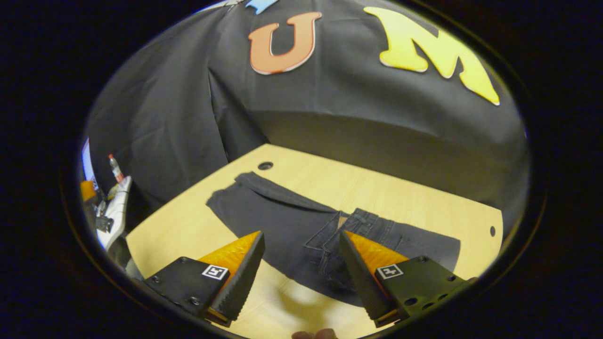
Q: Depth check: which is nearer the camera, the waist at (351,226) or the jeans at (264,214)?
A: the waist
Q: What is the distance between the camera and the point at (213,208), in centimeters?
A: 32.8cm
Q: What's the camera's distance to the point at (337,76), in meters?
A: 0.314m
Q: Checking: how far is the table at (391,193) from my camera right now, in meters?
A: 0.351m
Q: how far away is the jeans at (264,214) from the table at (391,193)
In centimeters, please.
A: 32.5cm
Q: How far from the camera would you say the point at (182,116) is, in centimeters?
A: 54.7cm
